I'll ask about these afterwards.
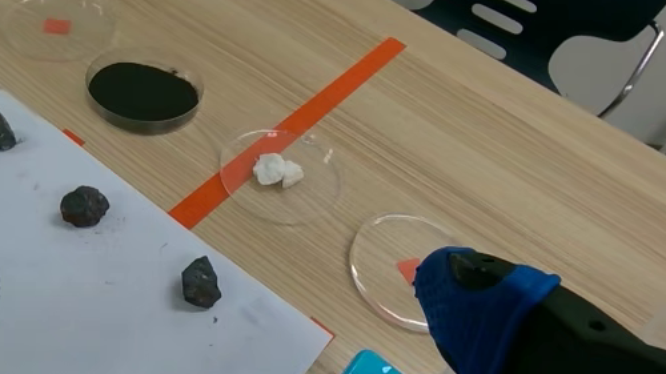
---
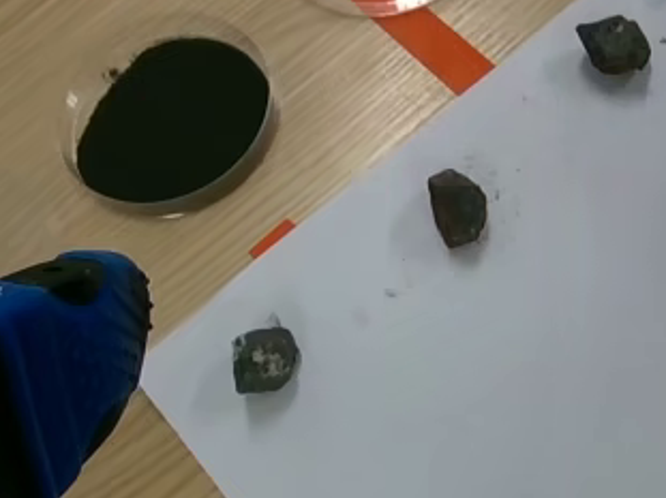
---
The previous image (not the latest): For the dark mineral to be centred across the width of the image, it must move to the right.
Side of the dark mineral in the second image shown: right.
